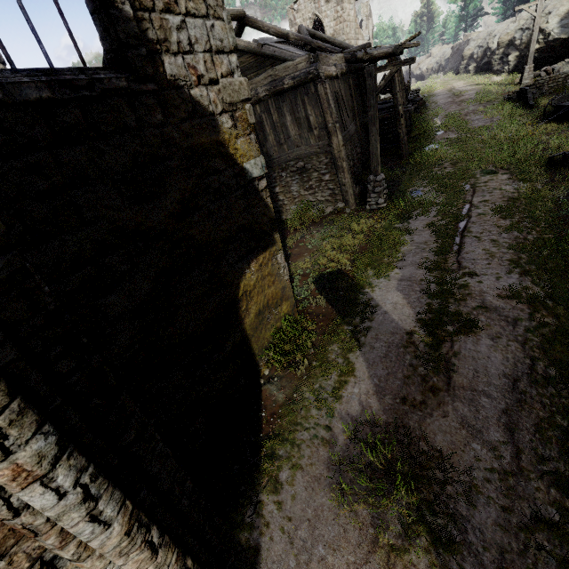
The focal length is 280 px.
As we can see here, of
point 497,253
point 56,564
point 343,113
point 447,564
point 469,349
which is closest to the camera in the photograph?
point 56,564

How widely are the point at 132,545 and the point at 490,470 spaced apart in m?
4.67

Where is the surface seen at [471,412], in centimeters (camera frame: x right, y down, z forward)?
(313, 213, 475)

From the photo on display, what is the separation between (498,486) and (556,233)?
7196 millimetres

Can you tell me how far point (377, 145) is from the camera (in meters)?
10.6

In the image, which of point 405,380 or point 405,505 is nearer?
point 405,505

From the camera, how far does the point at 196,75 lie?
14.2ft

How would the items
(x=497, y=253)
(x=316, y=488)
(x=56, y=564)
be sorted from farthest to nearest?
(x=497, y=253), (x=316, y=488), (x=56, y=564)

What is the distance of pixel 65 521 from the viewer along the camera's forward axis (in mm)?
1525

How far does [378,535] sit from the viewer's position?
3859 mm

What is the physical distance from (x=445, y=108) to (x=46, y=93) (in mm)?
25170

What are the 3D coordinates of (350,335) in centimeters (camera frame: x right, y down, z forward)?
(157, 121, 675)

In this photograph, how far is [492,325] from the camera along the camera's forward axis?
5.90 meters

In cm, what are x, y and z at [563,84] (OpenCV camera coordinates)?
(1751, -1260, 1788)

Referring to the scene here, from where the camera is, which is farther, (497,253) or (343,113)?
(343,113)

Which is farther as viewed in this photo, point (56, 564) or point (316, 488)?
point (316, 488)

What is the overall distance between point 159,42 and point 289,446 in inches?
260

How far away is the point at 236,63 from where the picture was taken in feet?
16.2

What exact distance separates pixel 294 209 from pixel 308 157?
2316mm

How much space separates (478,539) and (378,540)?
4.10 feet

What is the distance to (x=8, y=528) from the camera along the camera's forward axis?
4.92 ft

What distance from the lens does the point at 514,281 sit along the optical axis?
6.64 meters

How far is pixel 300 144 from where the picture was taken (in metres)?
11.8
